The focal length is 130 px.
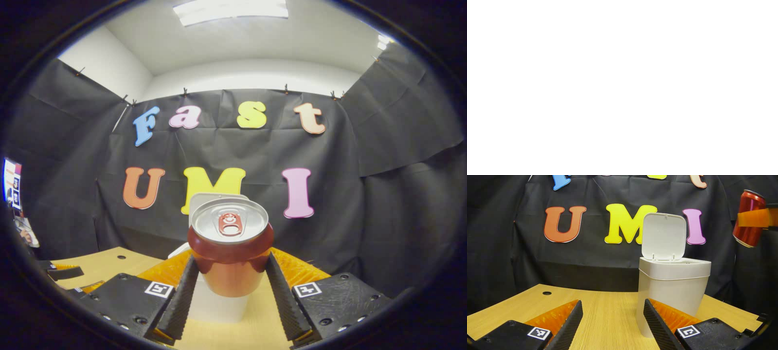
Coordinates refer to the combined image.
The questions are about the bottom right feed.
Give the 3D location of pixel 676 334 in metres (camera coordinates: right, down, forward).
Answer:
(0.041, 0.062, 0.075)

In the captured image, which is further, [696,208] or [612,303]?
[696,208]

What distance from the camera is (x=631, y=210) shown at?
0.737 meters

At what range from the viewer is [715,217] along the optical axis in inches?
28.65

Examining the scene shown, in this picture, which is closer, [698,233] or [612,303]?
[612,303]

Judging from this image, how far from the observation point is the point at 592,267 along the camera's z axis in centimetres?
73.3

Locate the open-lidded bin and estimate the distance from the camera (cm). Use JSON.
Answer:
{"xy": [671, 290], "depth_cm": 29.6}

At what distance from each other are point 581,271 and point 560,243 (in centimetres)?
23.9

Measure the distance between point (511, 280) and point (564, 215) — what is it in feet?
2.154

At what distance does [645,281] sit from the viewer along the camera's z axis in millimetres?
350

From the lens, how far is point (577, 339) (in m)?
0.304

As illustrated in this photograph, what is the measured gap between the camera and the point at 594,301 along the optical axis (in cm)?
60.0

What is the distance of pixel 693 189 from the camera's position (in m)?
0.772

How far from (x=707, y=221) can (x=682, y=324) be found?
3.181ft

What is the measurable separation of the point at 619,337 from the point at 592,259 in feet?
1.674

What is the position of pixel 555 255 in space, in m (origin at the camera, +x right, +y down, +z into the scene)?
(-0.408, -0.042, 0.709)

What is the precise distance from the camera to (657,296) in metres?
0.300

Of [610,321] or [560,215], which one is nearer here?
[610,321]
